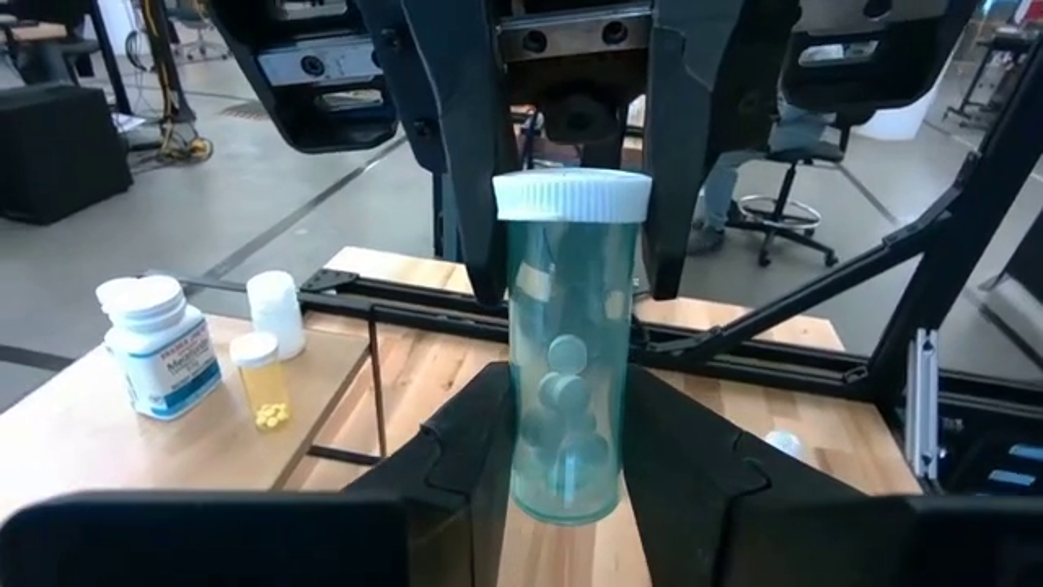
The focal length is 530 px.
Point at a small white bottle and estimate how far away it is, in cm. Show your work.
Pixel: (277, 310)
Edges: (268, 270), (284, 359)
Size in the image = √((284 - 268)² + (359 - 270)²) = 90 px
Real size ≈ 6.7 cm
Depth = focal length × real size / size in the image = 530 × 6.7 / 90 = 39.5 cm
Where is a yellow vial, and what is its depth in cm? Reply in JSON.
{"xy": [258, 379], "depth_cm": 32.6}
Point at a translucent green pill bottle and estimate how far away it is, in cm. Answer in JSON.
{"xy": [563, 341], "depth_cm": 9.3}
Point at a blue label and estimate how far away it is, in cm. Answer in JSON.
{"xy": [157, 341], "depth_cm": 32.1}
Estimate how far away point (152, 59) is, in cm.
385.1
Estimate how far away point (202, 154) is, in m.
3.531
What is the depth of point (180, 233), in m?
2.631
